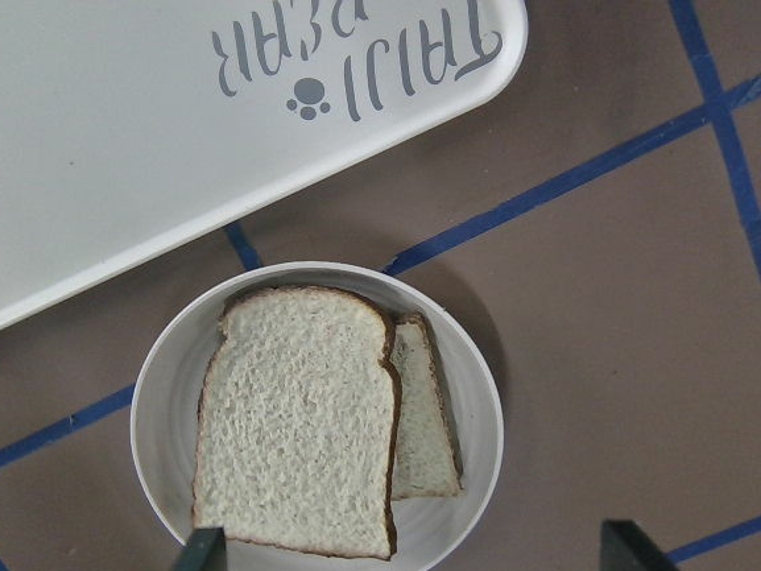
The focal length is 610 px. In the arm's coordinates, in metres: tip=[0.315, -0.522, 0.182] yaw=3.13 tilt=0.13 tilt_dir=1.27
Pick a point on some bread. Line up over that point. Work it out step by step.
Bread: pixel (298, 409)
Going straight down, the gripper lands at: (399, 368)
Offset right in the picture ≈ -0.051 m
Offset up in the picture ≈ -0.021 m
Picture right, in the arm's axes = (cos(yaw), sin(yaw)) = (cos(3.13), sin(3.13)) = (-1.000, 0.012)
Picture up, in the arm's axes = (-sin(yaw), cos(yaw)) = (-0.012, -1.000)
Move = offset right * picture right + offset up * picture up = -0.051 * (-1.000, 0.012) + (-0.021) * (-0.012, -1.000) = (0.051, 0.020) m
New position = tip + move = (0.315, -0.522) + (0.051, 0.020) = (0.366, -0.502) m
Distance to move = sqrt(0.051^2 + 0.020^2) = 0.055 m
Already lined up (within 0.02 m)? 0.055 >= 0.02, so no
